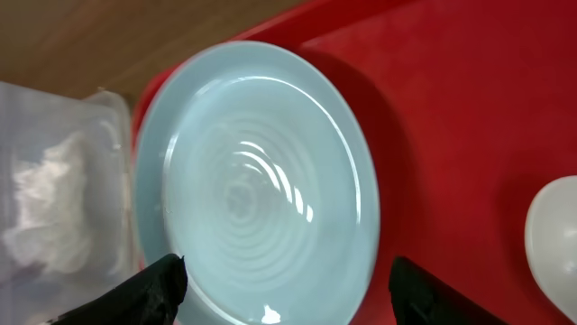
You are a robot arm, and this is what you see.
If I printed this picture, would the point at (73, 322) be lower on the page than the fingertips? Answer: Yes.
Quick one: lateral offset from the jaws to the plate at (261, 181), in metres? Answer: Left 0.015 m.
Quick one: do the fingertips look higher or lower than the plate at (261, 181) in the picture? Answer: Lower.
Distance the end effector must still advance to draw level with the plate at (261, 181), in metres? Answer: 0.085 m.
